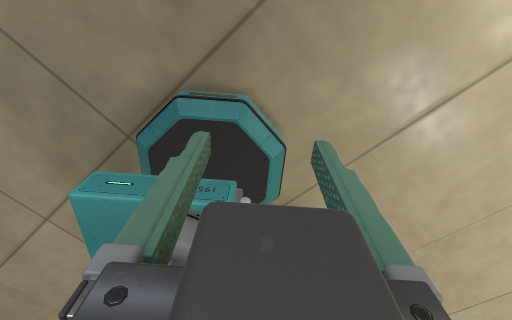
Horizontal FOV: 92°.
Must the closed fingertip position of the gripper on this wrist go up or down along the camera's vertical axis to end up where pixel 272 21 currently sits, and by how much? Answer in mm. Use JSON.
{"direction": "up", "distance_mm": 386}

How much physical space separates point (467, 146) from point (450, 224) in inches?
14.83

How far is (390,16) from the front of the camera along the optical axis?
69.6 centimetres

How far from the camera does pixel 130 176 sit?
0.47m

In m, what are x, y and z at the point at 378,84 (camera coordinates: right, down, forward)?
(0.388, -0.239, 0.785)

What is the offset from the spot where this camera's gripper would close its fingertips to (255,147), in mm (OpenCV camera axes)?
(-5, -28, 552)

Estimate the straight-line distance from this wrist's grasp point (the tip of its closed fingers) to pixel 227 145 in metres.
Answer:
0.56

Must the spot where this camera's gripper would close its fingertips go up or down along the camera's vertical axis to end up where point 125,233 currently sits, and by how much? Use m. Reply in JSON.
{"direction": "down", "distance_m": 0.033}

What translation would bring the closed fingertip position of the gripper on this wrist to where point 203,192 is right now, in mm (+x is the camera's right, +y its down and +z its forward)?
(-98, 67, 277)

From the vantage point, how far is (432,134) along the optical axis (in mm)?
864

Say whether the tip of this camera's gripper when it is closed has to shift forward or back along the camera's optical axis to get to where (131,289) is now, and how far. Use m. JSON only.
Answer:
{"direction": "back", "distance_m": 0.113}

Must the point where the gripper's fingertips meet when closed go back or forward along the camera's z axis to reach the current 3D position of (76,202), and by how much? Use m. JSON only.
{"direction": "forward", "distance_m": 0.254}

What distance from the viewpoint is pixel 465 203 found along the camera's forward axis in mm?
1005

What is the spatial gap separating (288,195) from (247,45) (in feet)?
1.88

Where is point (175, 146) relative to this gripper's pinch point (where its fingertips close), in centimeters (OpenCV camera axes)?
(-23.9, -3.1, 55.4)

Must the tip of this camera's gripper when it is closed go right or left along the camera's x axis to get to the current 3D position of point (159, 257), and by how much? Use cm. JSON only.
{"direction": "left", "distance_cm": 3.6}

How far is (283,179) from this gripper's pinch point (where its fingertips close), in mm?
805

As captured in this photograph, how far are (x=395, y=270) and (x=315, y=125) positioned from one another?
2.658ft

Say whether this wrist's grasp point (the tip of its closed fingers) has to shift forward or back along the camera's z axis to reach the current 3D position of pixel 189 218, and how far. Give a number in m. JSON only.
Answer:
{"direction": "forward", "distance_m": 0.254}

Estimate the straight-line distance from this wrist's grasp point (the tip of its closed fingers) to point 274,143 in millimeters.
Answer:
577
